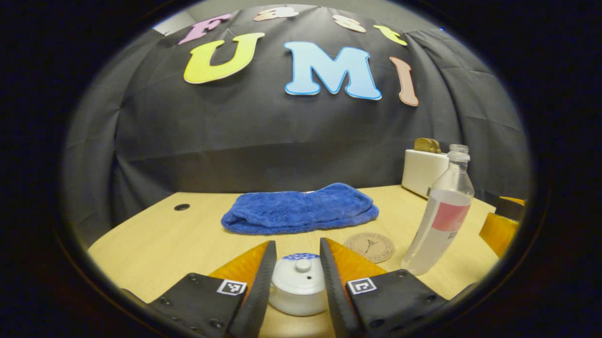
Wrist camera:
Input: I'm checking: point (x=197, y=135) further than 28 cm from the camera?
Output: yes
